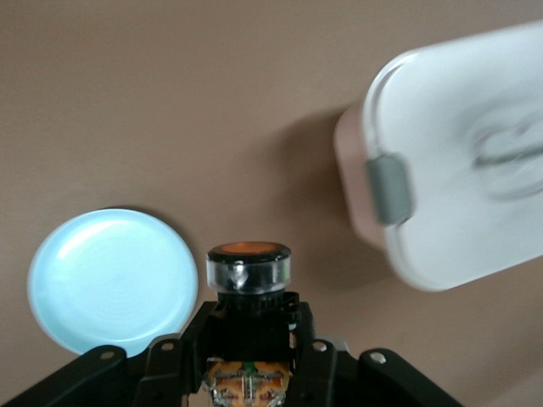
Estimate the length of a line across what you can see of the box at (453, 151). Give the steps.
True size ≈ 23.6 cm
Edges: (430, 46), (481, 276)
Size in the image = √((481 − 430)² + (276 − 46)²) = 236 px
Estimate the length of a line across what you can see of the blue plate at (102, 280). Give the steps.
True size ≈ 19.0 cm
Edges: (28, 277), (197, 286)
Size in the image = √((197 − 28)² + (286 − 277)²) = 169 px
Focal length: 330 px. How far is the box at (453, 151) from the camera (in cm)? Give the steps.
Depth = focal length × true size ÷ size in the image = 330 × 23.6 ÷ 236 = 33.0 cm
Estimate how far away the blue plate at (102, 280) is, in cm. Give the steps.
Depth = focal length × true size ÷ size in the image = 330 × 19.0 ÷ 169 = 37.1 cm
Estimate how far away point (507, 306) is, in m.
0.541
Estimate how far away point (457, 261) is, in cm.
32.9
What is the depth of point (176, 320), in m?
0.416
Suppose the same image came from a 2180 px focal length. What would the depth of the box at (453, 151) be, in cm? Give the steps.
Depth = focal length × true size ÷ size in the image = 2180 × 23.6 ÷ 236 = 218.0 cm
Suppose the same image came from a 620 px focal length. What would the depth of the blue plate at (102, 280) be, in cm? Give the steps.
Depth = focal length × true size ÷ size in the image = 620 × 19.0 ÷ 169 = 69.7 cm
